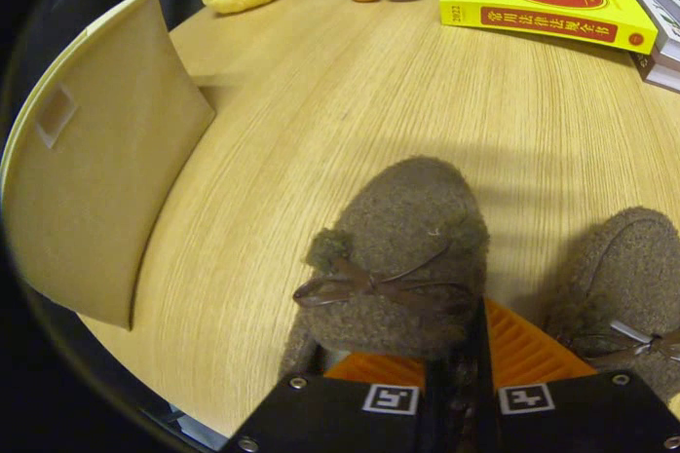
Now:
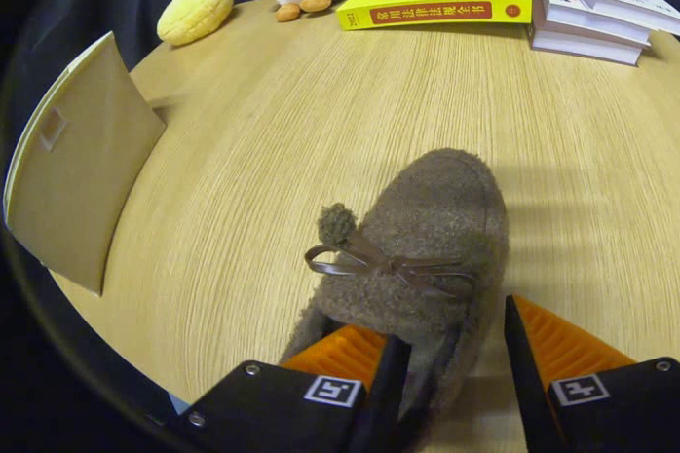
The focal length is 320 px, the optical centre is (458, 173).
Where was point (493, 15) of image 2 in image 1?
[616, 39]
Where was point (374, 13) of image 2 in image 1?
[486, 11]
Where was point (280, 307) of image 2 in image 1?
hidden
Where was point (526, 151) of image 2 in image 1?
[662, 199]
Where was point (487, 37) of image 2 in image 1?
[601, 60]
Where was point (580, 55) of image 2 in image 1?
out of view
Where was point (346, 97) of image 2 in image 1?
[472, 112]
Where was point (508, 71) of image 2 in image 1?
[631, 105]
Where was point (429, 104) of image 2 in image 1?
[568, 135]
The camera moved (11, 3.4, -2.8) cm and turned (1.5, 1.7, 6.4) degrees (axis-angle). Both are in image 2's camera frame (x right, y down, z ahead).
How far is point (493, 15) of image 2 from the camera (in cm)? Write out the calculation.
Same point in image 1: (616, 39)
Lens distortion: too large to triangulate
Depth ~ 34.8 cm
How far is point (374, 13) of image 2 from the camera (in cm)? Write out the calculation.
Same point in image 1: (486, 11)
Lens distortion: too large to triangulate
Depth ~ 35.9 cm
